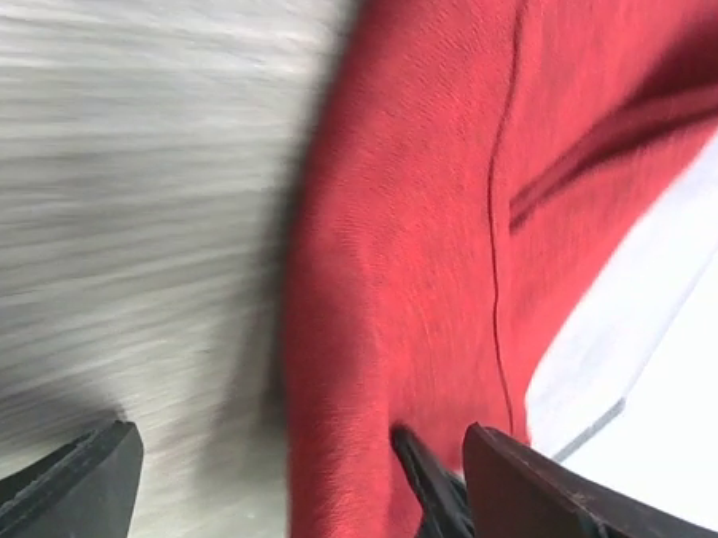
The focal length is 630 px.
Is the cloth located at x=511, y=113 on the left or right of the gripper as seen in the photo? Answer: right
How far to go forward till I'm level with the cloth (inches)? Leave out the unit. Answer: 3.9
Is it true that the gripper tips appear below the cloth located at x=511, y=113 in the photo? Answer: yes
